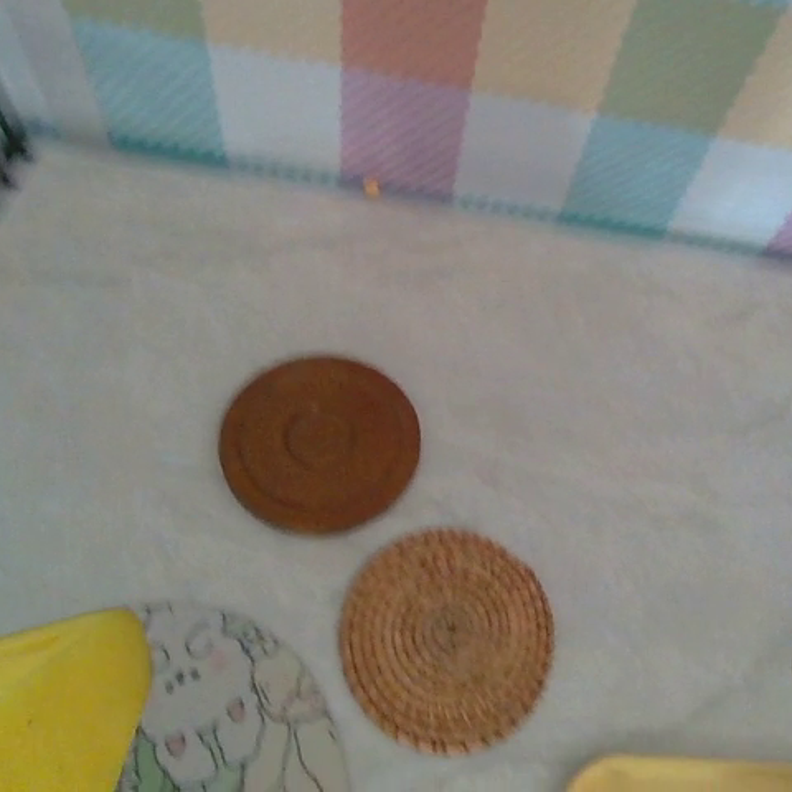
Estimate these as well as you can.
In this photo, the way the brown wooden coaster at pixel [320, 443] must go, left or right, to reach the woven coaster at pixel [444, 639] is right.
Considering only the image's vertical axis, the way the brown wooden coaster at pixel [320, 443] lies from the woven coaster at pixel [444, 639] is up.
